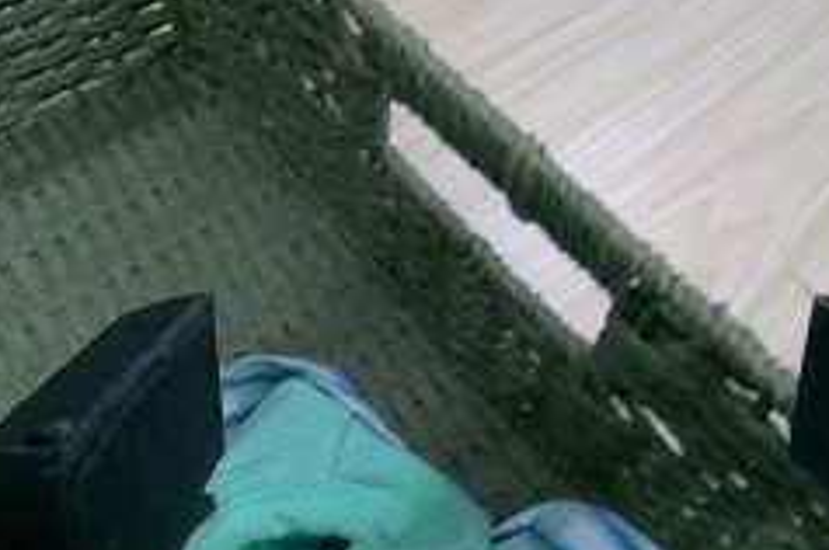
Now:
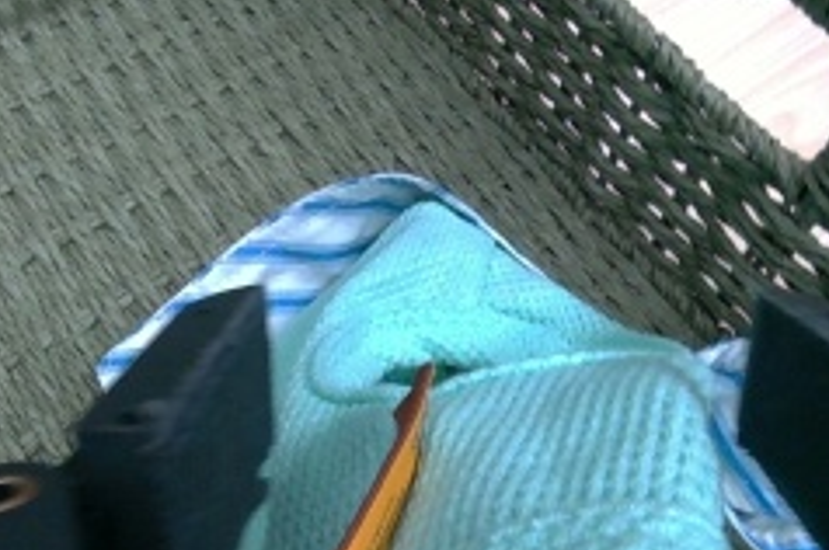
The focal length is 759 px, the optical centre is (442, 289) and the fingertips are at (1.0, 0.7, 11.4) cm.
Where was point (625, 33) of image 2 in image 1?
[445, 232]
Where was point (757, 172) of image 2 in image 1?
[558, 353]
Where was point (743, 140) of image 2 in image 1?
[542, 328]
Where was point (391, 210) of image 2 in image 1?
[267, 384]
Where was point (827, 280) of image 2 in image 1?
[624, 444]
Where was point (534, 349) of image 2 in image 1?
[379, 515]
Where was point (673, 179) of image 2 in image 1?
[508, 348]
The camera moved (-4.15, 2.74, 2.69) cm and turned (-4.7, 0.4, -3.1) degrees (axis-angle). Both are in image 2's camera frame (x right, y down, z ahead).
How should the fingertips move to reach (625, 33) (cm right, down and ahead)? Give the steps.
In image 1: (445, 232)
Lens distortion: small
Corrected for the turn = (445, 232) rotated by (4.7, -0.4, 3.1) degrees = (445, 169)
Parallax in x = 445 - 625 = -180 px
Pixels from centre = 445 - 442 = 3 px
Depth = (focal length * move right - pixels from centre * move ahead) / parallax = (759 * (-4.15) - 3 * 2.69) / (-180) = (-3149.85 - 8.07) / (-180) = -3157.92 / (-180) = 17.5 cm
Right of the camera = (x - centre x) * depth / focal length = (625 - 442) * 17.5 / 759 = 4.2 cm
Down from the camera = (y - centre y) * depth / focal length = (33 - 289) * 17.5 / 759 = -5.9 cm
Offset = (right, down, depth) - fingertips = (4.2, -5.9, 17.5) - (1.0, 0.7, 11.4) = (3.2, -6.6, 6.1) cm
Would closing now pinch that exact spot? no
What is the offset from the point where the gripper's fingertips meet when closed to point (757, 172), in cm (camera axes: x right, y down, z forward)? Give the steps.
In image 1: (558, 353)
Lens distortion: small
Corrected for the turn = (558, 353) rotated by (4.7, -0.4, 3.1) degrees = (550, 297)
Parallax in x = 550 - 757 = -207 px
Pixels from centre = 550 - 442 = 108 px
Depth = (focal length * move right - pixels from centre * move ahead) / parallax = (759 * (-4.15) - 108 * 2.69) / (-207) = (-3149.85 - 290.52) / (-207) = -3440.37 / (-207) = 16.6 cm
Right of the camera = (x - centre x) * depth / focal length = (757 - 442) * 16.6 / 759 = 6.9 cm
Down from the camera = (y - centre y) * depth / focal length = (172 - 289) * 16.6 / 759 = -2.6 cm
Offset = (right, down, depth) - fingertips = (6.9, -2.6, 16.6) - (1.0, 0.7, 11.4) = (5.9, -3.3, 5.2) cm
Would closing now pinch that exact spot? no
